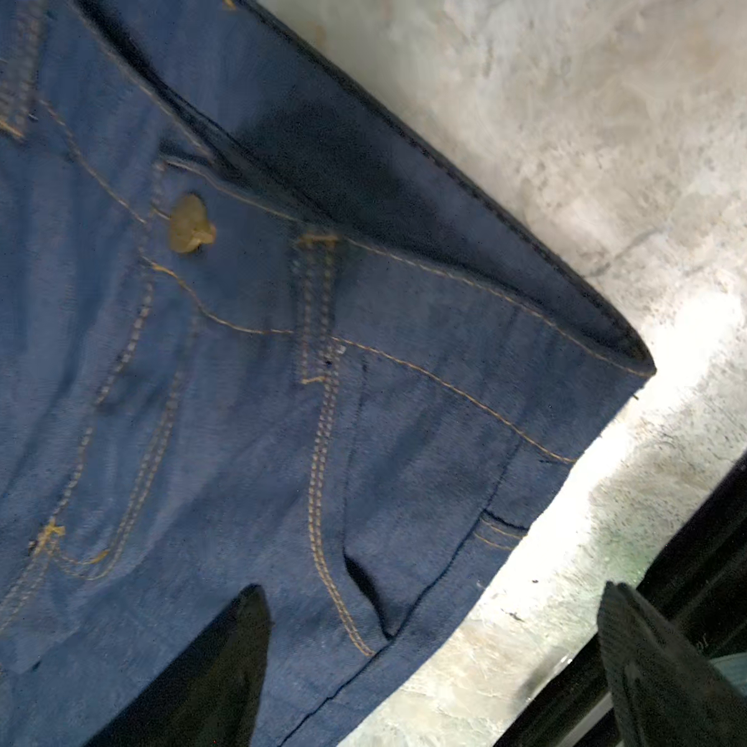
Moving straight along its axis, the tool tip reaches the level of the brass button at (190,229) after 0.105 meters.
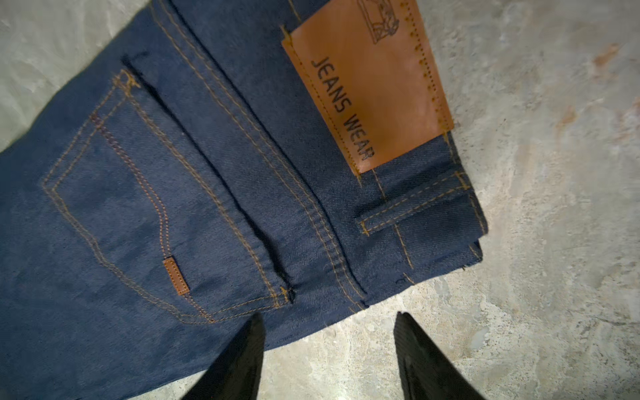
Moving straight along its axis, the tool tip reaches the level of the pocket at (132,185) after 0.082 meters.
